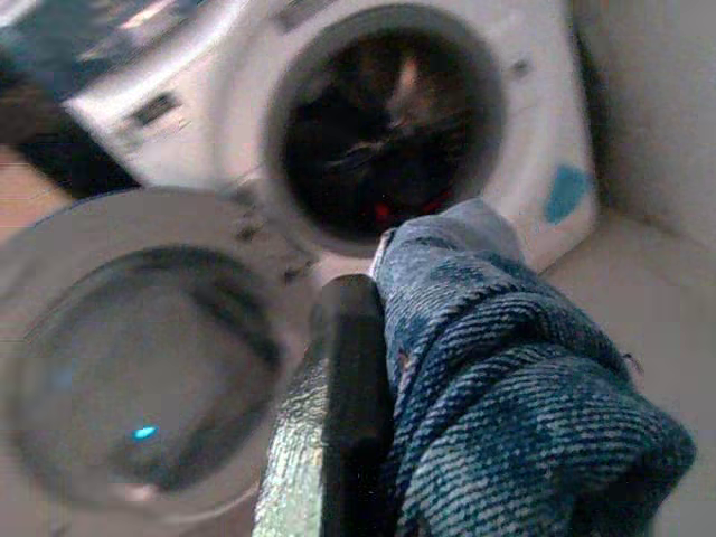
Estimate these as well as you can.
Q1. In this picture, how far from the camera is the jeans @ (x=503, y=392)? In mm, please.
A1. 55 millimetres

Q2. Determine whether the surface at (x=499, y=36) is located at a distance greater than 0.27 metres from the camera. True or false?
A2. True

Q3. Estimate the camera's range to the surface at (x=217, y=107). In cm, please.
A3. 49.4 centimetres

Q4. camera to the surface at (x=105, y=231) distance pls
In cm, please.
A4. 42.0 centimetres

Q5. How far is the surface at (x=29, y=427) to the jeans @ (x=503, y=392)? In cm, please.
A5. 50.1 centimetres

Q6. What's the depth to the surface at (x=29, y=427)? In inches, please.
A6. 16.4 inches

